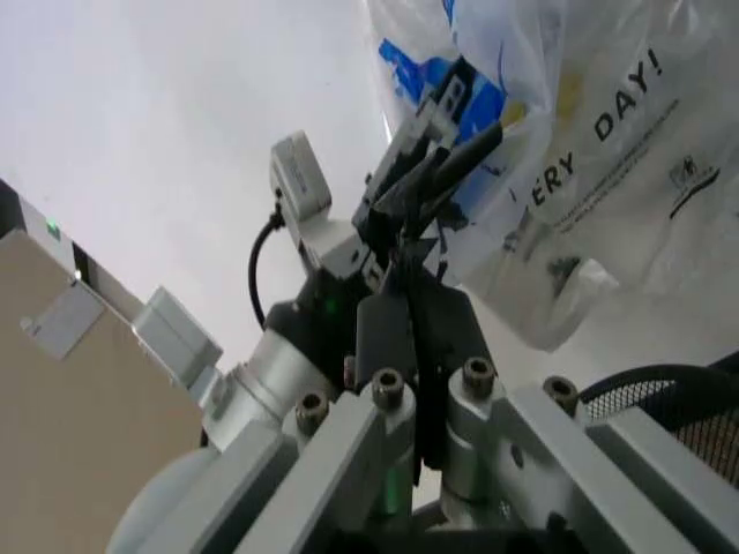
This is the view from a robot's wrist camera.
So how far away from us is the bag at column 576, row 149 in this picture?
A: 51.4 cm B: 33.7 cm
B
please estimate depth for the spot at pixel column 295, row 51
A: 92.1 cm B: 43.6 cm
B
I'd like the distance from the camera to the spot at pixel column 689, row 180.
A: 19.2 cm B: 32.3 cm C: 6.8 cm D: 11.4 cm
B
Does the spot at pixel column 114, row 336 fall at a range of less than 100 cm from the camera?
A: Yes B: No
B
